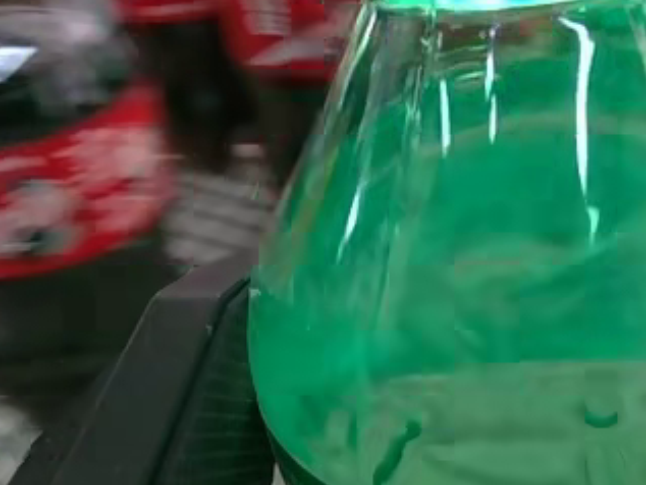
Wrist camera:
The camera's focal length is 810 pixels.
> What's the depth to the spot at [64, 166]? Write numbers in words.
Nineteen centimetres.
> What's the depth to the spot at [27, 166]? Write numbers in words.
Eighteen centimetres.
> What's the depth to the spot at [190, 355]? Write numbers in words.
Seven centimetres.
> What's the depth to the spot at [200, 361]? Write numbers in words.
Seven centimetres.
> What's the depth to the spot at [43, 325]? Write numbers in words.
Twenty-one centimetres.
> What's the depth to the spot at [113, 294]? Write numbers in words.
Twenty-one centimetres.
> Give me the depth of the spot at [270, 43]. Write numbers in words.
Twenty-five centimetres.
